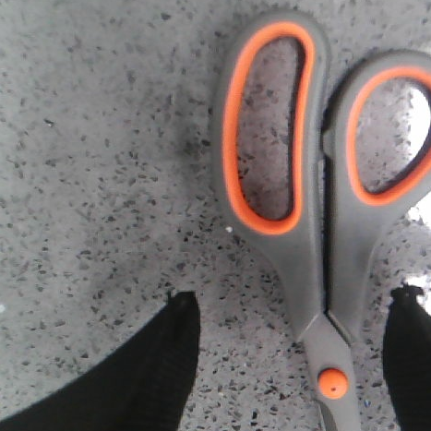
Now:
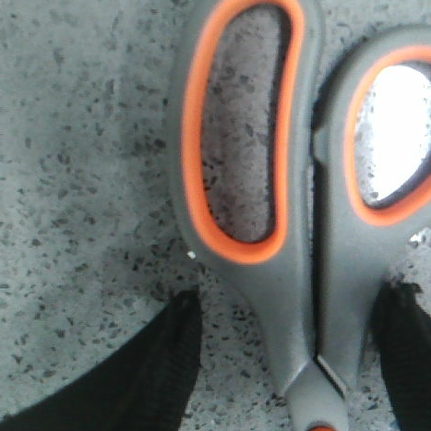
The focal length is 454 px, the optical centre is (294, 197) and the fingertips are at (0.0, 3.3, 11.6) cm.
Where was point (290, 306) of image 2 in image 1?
[305, 269]
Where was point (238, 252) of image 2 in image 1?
[265, 227]
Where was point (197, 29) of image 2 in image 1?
[235, 56]
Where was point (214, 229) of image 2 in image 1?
[246, 209]
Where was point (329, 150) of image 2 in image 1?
[335, 147]
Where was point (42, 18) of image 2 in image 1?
[119, 49]
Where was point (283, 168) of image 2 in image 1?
[299, 161]
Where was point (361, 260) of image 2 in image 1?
[361, 234]
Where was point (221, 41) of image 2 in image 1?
[252, 64]
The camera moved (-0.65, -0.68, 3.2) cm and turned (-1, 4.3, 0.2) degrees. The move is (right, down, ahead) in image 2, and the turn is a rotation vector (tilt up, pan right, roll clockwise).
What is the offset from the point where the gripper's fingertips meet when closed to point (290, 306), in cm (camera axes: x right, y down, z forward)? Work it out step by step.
Same point in image 1: (305, 269)
Lens distortion: small
Without the rotation = (305, 269) rotated by (1, -4.3, -0.2) degrees = (271, 261)
Parallax in y = 261 - 306 = -45 px
Pixels from centre = 261 - 197 = 64 px
Depth = (focal length × move down - pixels from centre × move ahead) / parallax = (454 × (-0.68) - 64 × 3.2) / (-45) = (-308.72 - 204.8) / (-45) = -513.52 / (-45) = 11.4 cm
Right of the camera = (x - centre x) × depth / focal length = (290 - 294) × 11.4 / 454 = -0.1 cm
Down from the camera = (y - centre y) × depth / focal length = (306 - 197) × 11.4 / 454 = 2.7 cm
From the fingertips = (right, down, depth) - fingertips = (-0.1, 2.7, 11.4) - (0.0, 3.3, 11.6) = (-0.1, -0.6, -0.2) cm
Between the fingers? yes
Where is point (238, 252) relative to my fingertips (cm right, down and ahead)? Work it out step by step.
Same point in image 1: (265, 227)
Lens distortion: small
Without the rotation = (265, 227) rotated by (1, -4.3, -0.2) degrees = (231, 219)
Parallax in y = 219 - 252 = -33 px
Pixels from centre = 219 - 197 = 22 px
Depth = (focal length × move down - pixels from centre × move ahead) / parallax = (454 × (-0.68) - 22 × 3.2) / (-33) = (-308.72 - 70.4) / (-33) = -379.12 / (-33) = 11.5 cm
Right of the camera = (x - centre x) × depth / focal length = (238 - 294) × 11.5 / 454 = -1.4 cm
Down from the camera = (y - centre y) × depth / focal length = (252 - 197) × 11.5 / 454 = 1.4 cm
From the fingertips = (right, down, depth) - fingertips = (-1.4, 1.4, 11.5) - (0.0, 3.3, 11.6) = (-1.4, -1.9, -0.1) cm
Between the fingers? maybe
